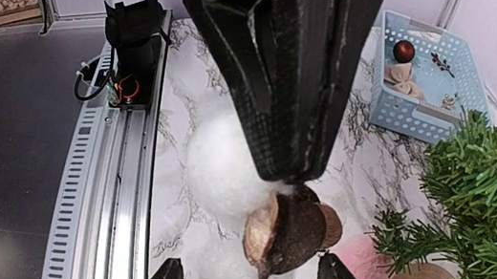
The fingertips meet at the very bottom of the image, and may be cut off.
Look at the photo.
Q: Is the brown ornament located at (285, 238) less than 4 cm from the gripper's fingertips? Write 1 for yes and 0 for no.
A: 1
